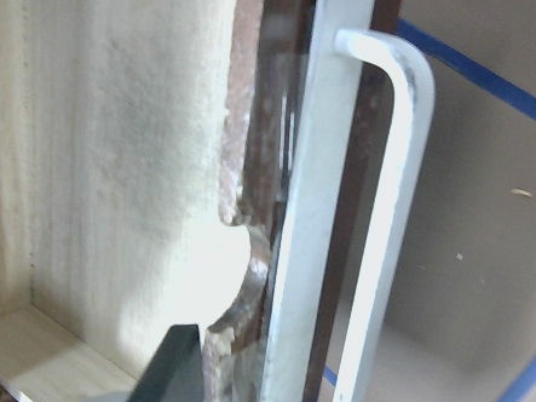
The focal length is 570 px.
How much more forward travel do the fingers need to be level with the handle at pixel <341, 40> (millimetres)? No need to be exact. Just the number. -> 19
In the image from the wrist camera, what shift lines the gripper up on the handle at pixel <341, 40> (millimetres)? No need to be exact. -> 8 left, then 80 up
